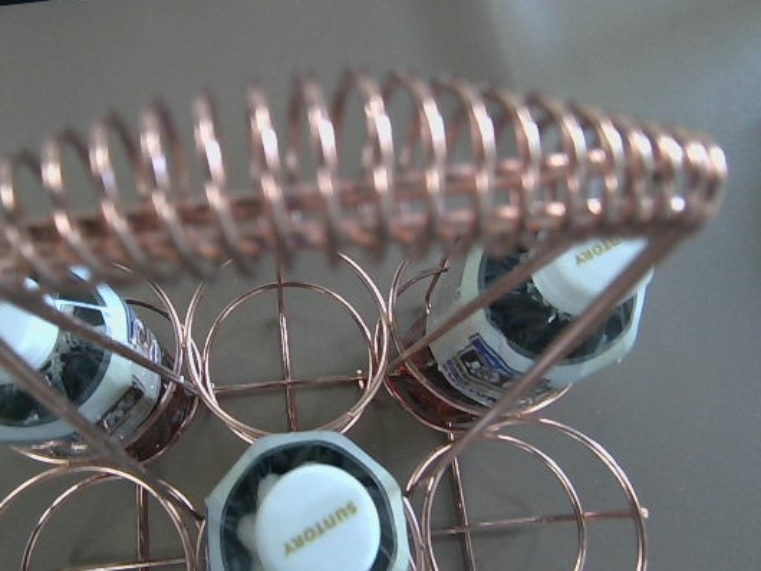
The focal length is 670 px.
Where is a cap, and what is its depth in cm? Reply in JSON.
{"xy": [319, 527], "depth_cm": 16.0}
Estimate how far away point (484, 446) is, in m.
0.380
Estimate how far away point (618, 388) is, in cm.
39.1
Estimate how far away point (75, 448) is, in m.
0.255
